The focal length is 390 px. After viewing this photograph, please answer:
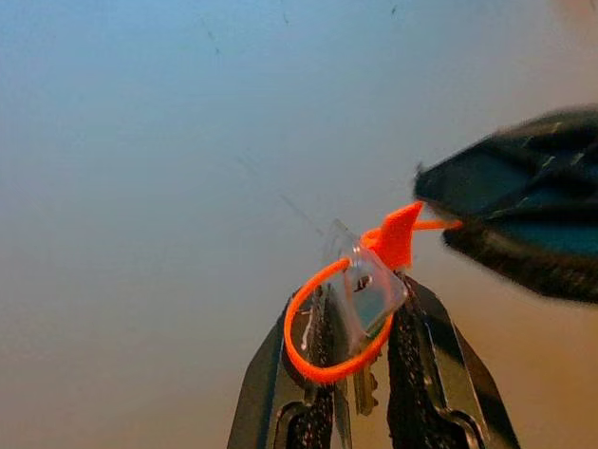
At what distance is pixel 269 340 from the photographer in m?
0.082

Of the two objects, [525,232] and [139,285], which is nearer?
[525,232]

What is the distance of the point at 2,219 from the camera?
17.8 cm

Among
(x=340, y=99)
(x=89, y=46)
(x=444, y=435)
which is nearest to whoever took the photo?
(x=444, y=435)

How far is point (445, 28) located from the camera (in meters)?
0.203

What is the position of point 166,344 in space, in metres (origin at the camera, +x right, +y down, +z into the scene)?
(-0.075, 0.068, 0.217)

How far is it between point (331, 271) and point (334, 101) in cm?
12.8

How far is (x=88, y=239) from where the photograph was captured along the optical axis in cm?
19.1

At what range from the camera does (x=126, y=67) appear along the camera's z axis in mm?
172

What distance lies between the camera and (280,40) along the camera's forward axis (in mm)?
184

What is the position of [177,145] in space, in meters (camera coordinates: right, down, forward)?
(-0.059, -0.039, 0.188)

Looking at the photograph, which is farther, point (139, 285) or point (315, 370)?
point (139, 285)

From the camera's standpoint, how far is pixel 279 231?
0.215m

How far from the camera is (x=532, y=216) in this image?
0.075 meters

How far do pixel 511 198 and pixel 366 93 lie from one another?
141 millimetres

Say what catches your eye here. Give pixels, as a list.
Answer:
- keys (351,320)

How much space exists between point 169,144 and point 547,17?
221 millimetres

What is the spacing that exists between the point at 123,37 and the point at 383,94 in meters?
0.129
